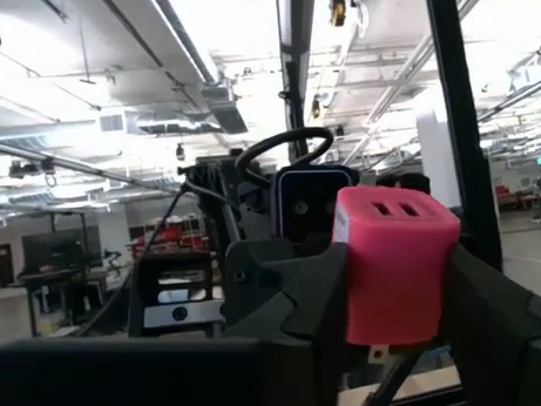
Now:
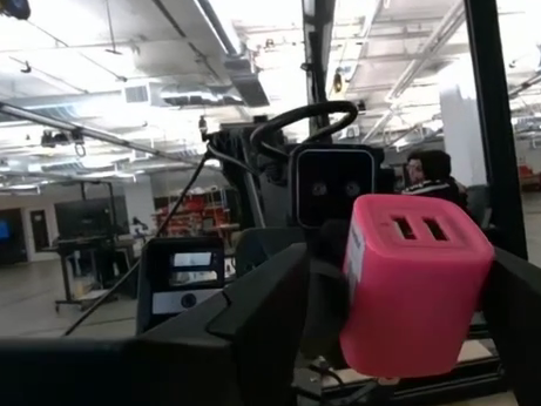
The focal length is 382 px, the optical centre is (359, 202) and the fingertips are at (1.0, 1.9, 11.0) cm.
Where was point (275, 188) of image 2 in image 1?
[255, 215]
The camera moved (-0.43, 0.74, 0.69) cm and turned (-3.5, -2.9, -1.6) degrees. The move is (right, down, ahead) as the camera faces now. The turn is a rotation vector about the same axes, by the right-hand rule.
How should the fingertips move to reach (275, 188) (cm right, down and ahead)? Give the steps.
In image 1: (255, 215)
Lens distortion: small
Without the rotation = (255, 215) rotated by (3.5, 2.9, 1.6) degrees = (276, 189)
Shift in x = 276 − 275 = 1 px, too small to triangulate
Estimated depth ≈ 26.8 cm
Right of the camera = (x − centre x) × depth ÷ focal length = (275 − 359) × 26.8 ÷ 382 = -5.9 cm
Down from the camera = (y − centre y) × depth ÷ focal length = (188 − 202) × 26.8 ÷ 382 = -1.0 cm
Offset = (right, down, depth) − fingertips = (-5.9, -1.0, 26.8) − (1.0, 1.9, 11.0) = (-6.9, -2.9, 15.8) cm
If I closed now, would that point be between the fingertips? no
